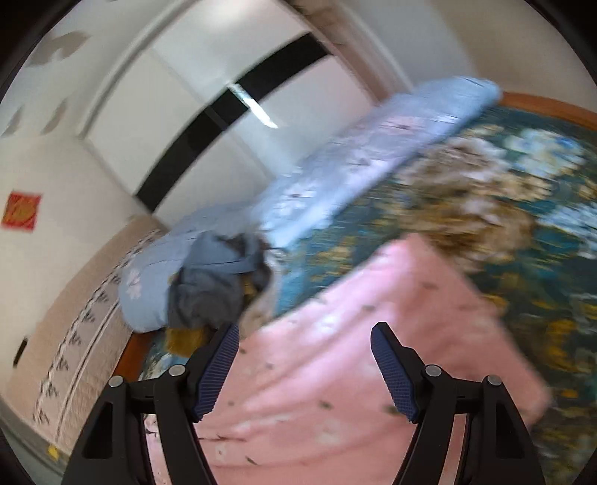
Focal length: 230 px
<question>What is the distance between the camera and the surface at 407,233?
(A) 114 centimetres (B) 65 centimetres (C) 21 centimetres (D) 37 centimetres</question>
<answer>D</answer>
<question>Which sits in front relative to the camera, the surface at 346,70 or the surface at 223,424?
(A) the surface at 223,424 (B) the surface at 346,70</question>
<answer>A</answer>
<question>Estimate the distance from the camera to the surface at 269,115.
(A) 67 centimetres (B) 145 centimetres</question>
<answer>B</answer>
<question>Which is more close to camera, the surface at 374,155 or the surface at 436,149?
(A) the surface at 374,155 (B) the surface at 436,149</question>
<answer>B</answer>
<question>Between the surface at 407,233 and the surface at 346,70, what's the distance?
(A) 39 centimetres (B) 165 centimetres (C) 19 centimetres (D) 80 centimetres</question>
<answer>B</answer>
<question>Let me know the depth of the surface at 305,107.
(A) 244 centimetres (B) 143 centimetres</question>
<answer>B</answer>
